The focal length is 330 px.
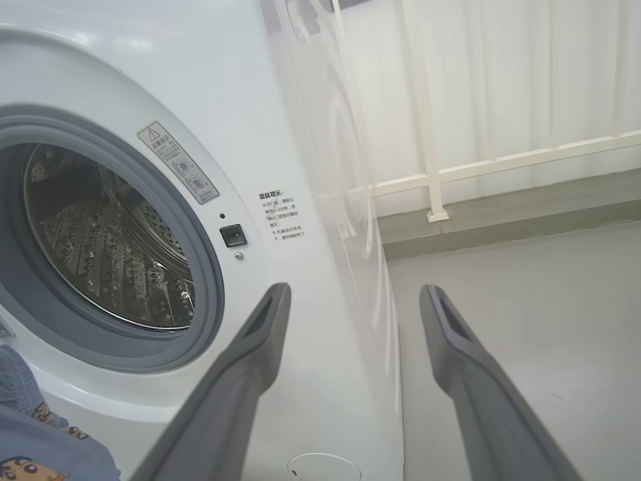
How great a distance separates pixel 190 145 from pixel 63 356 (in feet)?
1.204

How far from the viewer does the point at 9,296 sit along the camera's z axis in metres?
0.413

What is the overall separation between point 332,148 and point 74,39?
0.222m

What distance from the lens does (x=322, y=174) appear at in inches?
10.99

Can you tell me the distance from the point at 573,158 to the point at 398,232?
543 mm

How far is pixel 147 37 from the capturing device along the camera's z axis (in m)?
0.229

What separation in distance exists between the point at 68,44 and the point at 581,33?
98.2cm

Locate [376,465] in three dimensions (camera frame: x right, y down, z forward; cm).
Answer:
(7.4, 29.5, 41.7)

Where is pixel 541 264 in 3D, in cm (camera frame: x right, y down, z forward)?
(54.6, 6.1, 75.8)

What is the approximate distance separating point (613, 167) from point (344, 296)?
1029 mm

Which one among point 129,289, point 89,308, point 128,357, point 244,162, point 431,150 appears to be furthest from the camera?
point 431,150

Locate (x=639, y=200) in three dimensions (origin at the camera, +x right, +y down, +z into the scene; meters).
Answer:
(0.816, -0.102, 0.747)

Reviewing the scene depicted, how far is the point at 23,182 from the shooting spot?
1.339 ft

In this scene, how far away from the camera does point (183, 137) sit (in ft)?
0.904

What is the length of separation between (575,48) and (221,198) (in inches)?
36.08

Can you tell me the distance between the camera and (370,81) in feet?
2.723

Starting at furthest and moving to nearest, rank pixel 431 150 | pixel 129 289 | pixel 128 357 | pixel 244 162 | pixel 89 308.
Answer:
pixel 431 150, pixel 129 289, pixel 89 308, pixel 128 357, pixel 244 162

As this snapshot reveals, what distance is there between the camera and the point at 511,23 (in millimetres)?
713

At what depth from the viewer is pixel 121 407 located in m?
0.460

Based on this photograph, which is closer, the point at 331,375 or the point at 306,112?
the point at 306,112

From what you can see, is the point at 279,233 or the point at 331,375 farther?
the point at 331,375

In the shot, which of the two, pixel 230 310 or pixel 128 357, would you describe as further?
pixel 128 357

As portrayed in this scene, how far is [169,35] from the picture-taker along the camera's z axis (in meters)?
0.225
